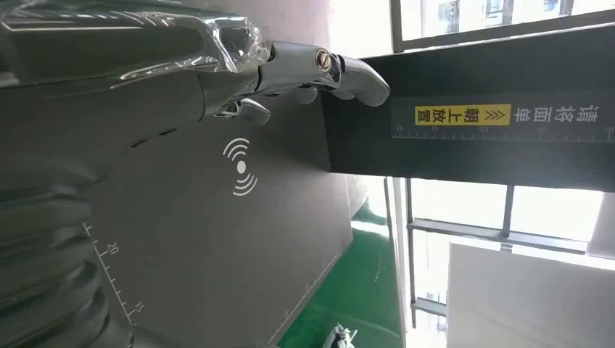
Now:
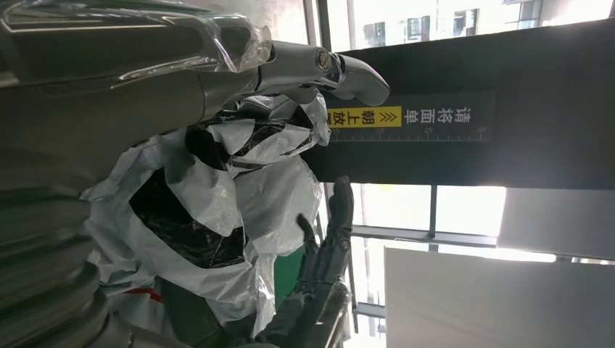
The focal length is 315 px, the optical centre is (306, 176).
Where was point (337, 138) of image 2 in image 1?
[435, 135]
